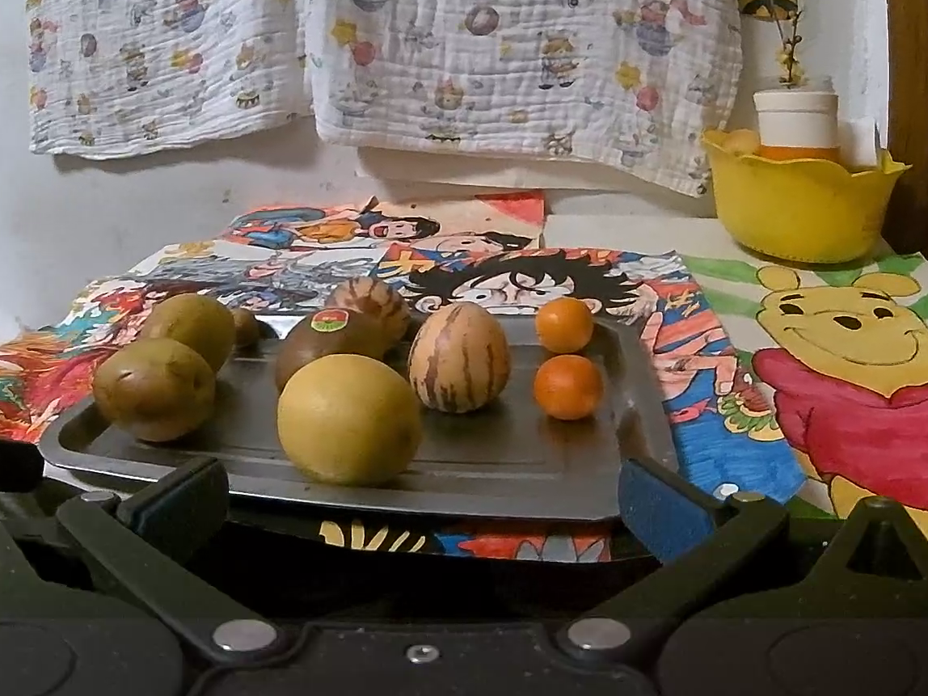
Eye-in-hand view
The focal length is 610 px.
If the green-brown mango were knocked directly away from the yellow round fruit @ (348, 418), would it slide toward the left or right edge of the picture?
Left.
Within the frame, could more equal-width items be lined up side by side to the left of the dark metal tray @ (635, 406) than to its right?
Yes.
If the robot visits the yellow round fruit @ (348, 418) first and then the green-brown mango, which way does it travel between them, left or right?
Left.
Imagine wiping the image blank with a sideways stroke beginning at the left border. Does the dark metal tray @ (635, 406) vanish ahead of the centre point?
No.
